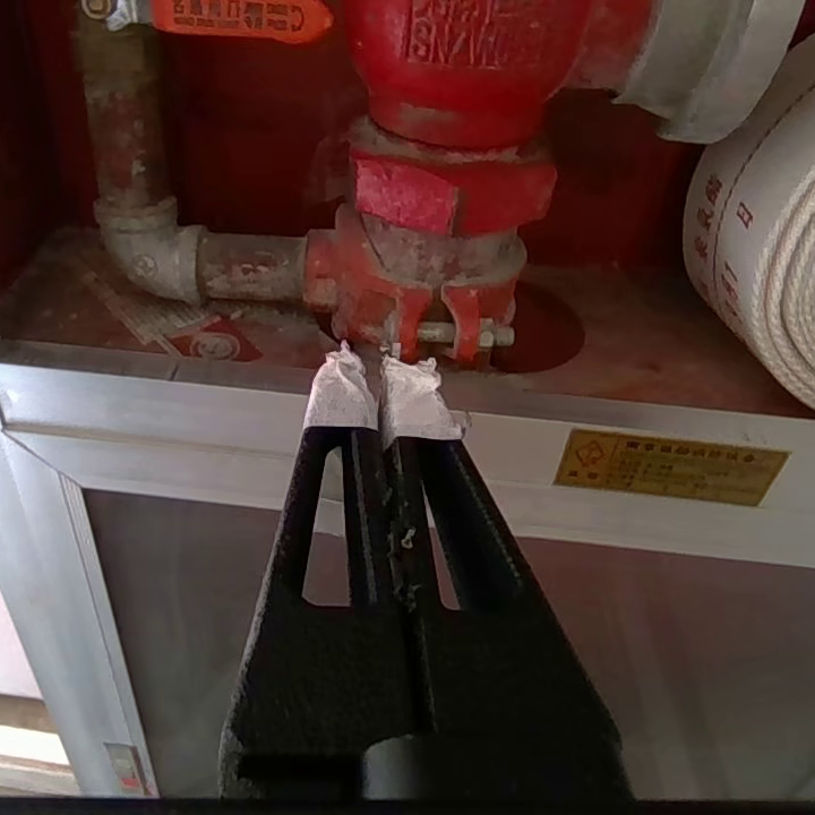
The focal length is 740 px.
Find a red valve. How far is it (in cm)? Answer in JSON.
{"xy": [456, 68], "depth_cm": 27.3}
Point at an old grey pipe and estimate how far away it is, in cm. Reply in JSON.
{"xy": [128, 148], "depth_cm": 34.5}
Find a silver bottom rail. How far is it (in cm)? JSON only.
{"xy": [219, 397], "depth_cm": 33.4}
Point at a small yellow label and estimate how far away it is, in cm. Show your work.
Location: (670, 468)
Edge pixels: (563, 456), (775, 479)
Apparent size = sqrt((775 - 563)**2 + (479 - 456)**2) = 213 px
True size ~ 9.1 cm
Depth = focal length * true size / apparent size = 740 * 9.1 / 213 = 31.6 cm
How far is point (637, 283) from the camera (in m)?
0.421
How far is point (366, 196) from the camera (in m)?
0.323
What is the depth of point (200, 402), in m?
0.338
